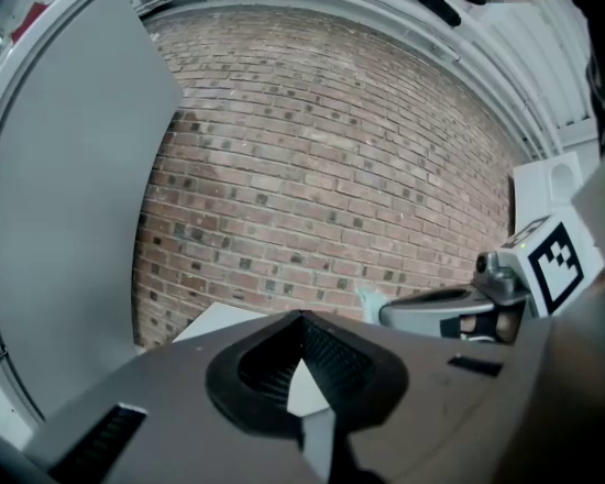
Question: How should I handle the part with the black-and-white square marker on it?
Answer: Gently, keeping the marker uncovered.

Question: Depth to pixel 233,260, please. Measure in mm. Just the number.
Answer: 548

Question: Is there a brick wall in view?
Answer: Yes, a brick wall fills much of the background.

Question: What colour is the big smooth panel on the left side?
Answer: The big smooth panel on the left is grey.

